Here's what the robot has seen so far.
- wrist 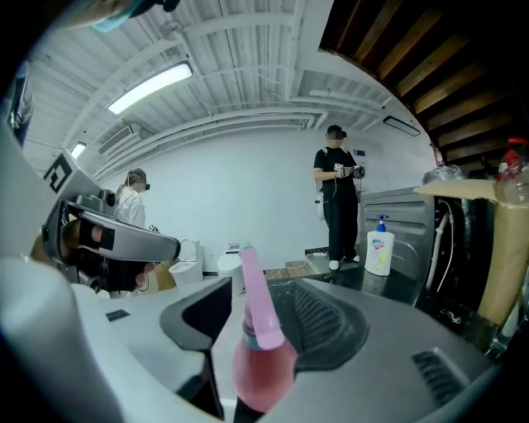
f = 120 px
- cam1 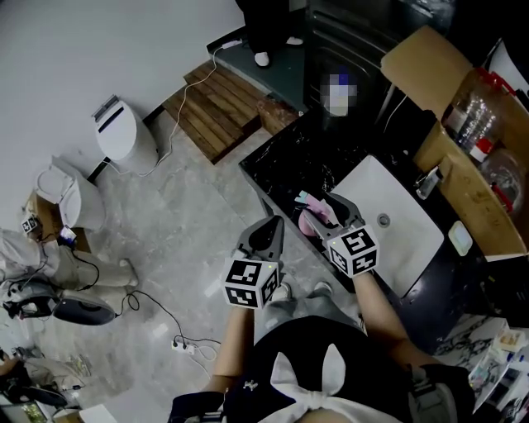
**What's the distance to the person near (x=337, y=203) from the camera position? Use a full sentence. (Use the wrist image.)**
The person near (x=337, y=203) sits 130cm from the camera.

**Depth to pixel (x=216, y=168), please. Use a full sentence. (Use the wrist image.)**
Pixel (x=216, y=168) has a depth from the camera of 192cm.

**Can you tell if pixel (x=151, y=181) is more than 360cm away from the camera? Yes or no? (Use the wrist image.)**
No.

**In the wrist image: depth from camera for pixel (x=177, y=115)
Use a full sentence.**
Relative to the camera, pixel (x=177, y=115) sits at a depth of 143cm.

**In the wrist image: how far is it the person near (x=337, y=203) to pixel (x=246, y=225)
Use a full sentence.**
The person near (x=337, y=203) and pixel (x=246, y=225) sit about 136cm from each other.

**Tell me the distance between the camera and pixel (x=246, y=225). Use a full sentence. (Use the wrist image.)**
The camera sees pixel (x=246, y=225) at a depth of 198cm.

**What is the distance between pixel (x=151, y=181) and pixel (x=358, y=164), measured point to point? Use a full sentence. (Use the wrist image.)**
The segment joining pixel (x=151, y=181) and pixel (x=358, y=164) has a length of 400cm.

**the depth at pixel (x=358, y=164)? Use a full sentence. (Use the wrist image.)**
The distance from the camera to pixel (x=358, y=164) comes out to 193cm.

